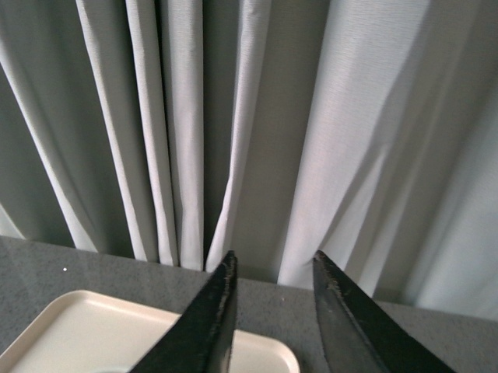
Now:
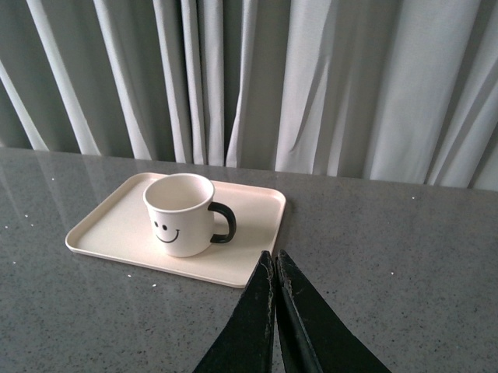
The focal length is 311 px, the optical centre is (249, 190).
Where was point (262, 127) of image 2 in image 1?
[262, 223]
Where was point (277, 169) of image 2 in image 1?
[282, 282]
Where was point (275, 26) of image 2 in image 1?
[292, 84]
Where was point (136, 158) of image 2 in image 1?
[77, 247]
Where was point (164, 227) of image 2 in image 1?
out of view
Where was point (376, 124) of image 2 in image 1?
[439, 235]
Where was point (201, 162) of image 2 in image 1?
[169, 263]
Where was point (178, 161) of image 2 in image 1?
[137, 257]
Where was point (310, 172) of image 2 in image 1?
hidden
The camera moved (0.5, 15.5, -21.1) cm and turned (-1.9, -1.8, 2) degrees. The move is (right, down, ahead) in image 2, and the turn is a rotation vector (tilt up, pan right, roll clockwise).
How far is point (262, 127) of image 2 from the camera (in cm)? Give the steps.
Match in image 1: (262, 223)
Lens distortion: small
With the camera's turn undone = (262, 223) rotated by (1.9, 1.8, -2) degrees = (273, 212)
Disparity in y = 212 − 127 = 85 px
Pixels from centre = 212 − 190 = 22 px
Depth = (focal length × move down − pixels from centre × move ahead) / disparity = (311 × 15.5 − 22 × (-21.1)) / 85 = (4820.5 − (-464.2)) / 85 = 5284.7 / 85 = 62.2 cm
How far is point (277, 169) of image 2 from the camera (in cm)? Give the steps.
Match in image 1: (282, 282)
Lens distortion: small
With the camera's turn undone = (282, 282) rotated by (1.9, 1.8, -2) degrees = (295, 270)
Disparity in y = 270 − 169 = 101 px
Pixels from centre = 270 − 190 = 80 px
Depth = (focal length × move down − pixels from centre × move ahead) / disparity = (311 × 15.5 − 80 × (-21.1)) / 101 = (4820.5 − (-1688)) / 101 = 6508.5 / 101 = 64.4 cm
